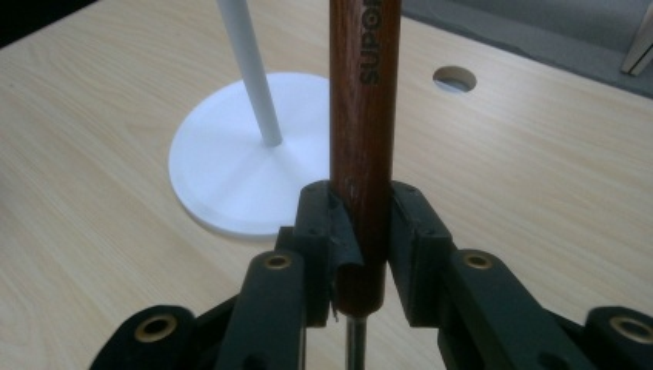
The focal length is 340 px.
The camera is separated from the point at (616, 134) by 32.9 cm.
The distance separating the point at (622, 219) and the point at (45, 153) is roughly 56.0 cm.
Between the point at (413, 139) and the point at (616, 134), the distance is 20.0 cm.
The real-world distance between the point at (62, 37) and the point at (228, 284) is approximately 45.4 cm.
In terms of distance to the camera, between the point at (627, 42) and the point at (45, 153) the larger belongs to the point at (627, 42).
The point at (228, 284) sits 27.0 cm from the camera.
